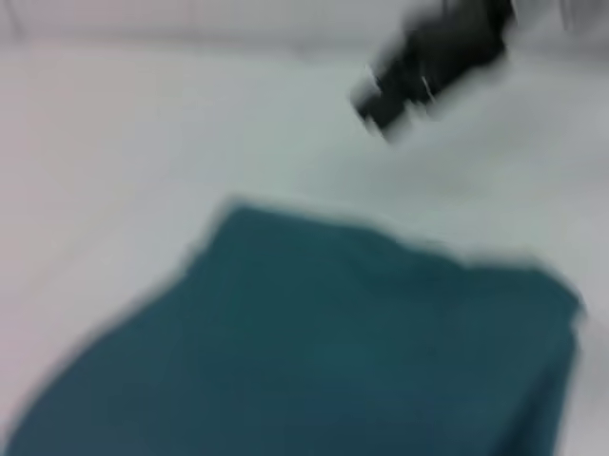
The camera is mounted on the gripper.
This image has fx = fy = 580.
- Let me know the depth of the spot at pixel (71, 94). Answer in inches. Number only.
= 34.6
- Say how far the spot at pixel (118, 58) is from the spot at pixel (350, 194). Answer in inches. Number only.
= 24.9
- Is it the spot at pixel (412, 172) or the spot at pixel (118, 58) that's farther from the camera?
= spot at pixel (118, 58)
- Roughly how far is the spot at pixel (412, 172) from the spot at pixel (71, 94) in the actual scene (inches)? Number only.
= 22.5
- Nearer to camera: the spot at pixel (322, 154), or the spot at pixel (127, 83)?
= spot at pixel (322, 154)
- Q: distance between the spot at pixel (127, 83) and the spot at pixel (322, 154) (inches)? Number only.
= 16.6
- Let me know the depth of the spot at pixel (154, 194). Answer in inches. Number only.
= 23.5
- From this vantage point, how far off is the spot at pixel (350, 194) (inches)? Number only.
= 21.5
